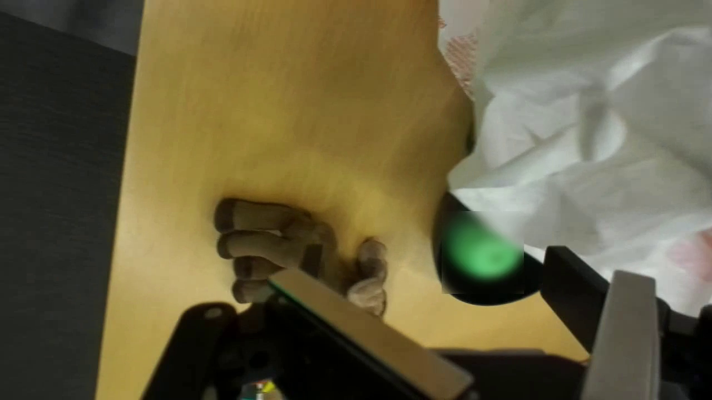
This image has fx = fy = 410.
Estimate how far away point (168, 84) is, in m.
0.346
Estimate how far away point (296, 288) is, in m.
0.116
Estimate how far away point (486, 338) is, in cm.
62.2
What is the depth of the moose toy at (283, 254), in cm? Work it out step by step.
True span: about 19.0 cm
Edges: (217, 248), (387, 265)
Span in the image = sqrt((387 - 217)^2 + (265 - 248)^2) = 171 px
Distance from the camera = focal length * true span / span in the image = 410 * 19.0 / 171 = 45.6 cm
